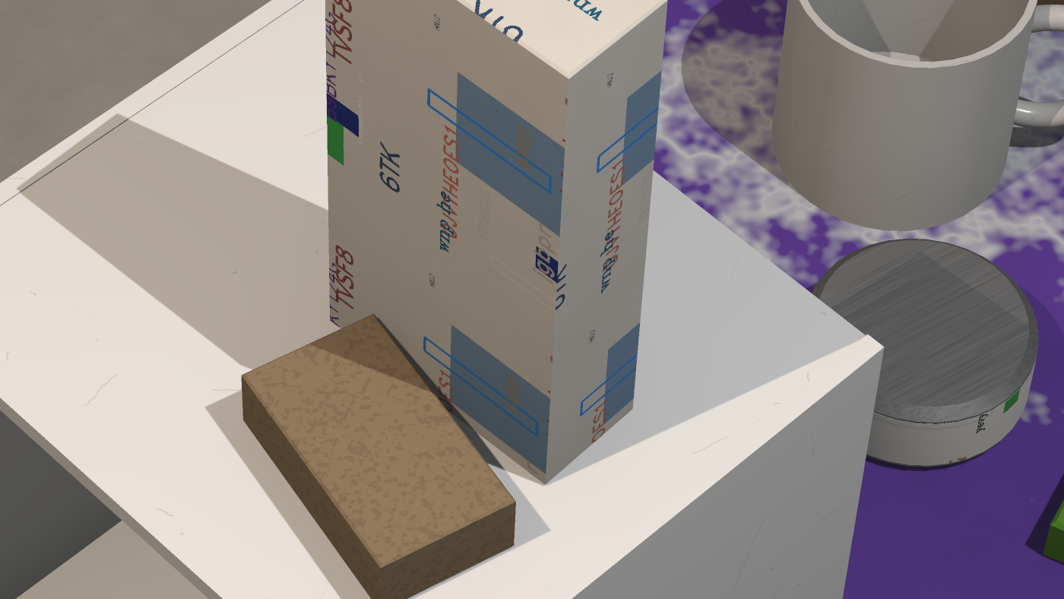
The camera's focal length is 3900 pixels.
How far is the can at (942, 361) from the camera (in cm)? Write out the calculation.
Physical span: about 8.7 cm
Opposite edges: (901, 239), (974, 456)
Apparent span = sqrt((974 - 901)^2 + (456 - 239)^2) = 229 px
Depth = focal length * physical span / apparent span = 3900 * 8.7 / 229 = 148.2 cm
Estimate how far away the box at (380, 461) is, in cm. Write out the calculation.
Physical span: about 8.3 cm
Opposite edges: (299, 348), (459, 572)
Apparent span = sqrt((459 - 299)^2 + (572 - 348)^2) = 275 px
Depth = focal length * physical span / apparent span = 3900 * 8.3 / 275 = 117.7 cm
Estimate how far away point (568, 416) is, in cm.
113.1
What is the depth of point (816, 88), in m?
1.45
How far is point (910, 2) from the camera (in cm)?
151.5
